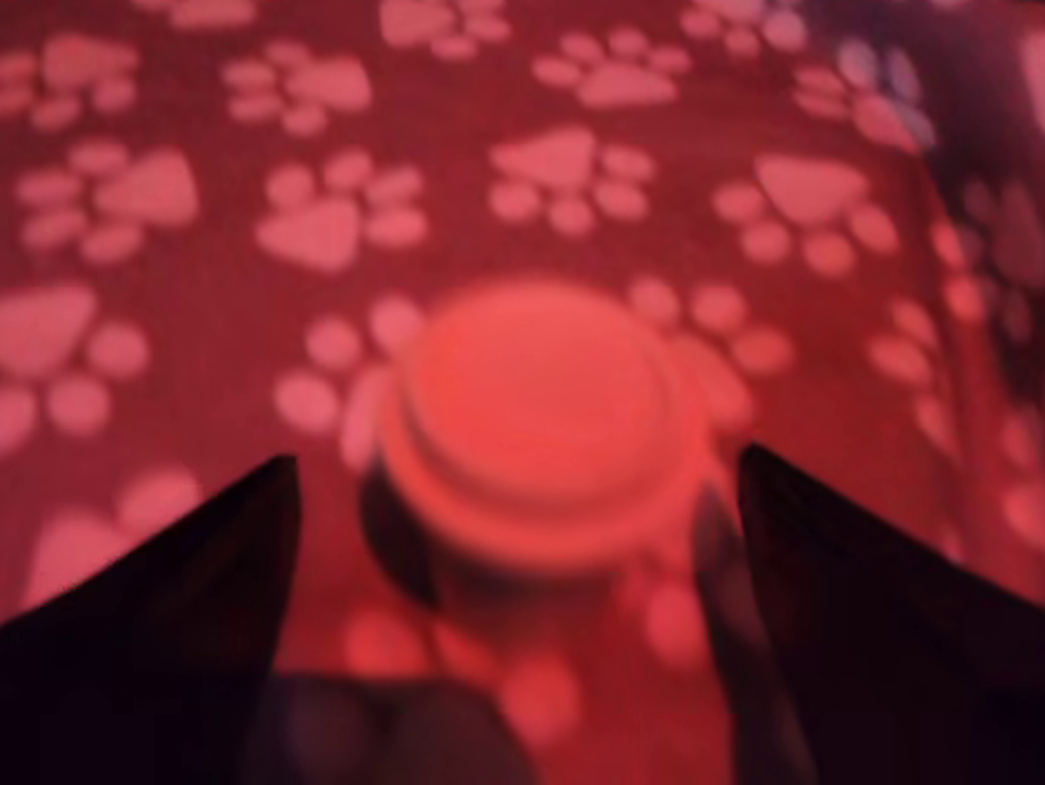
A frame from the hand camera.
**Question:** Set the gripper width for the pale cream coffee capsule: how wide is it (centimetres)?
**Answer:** ~3.4 centimetres

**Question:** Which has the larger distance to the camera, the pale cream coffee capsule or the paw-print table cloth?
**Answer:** the paw-print table cloth

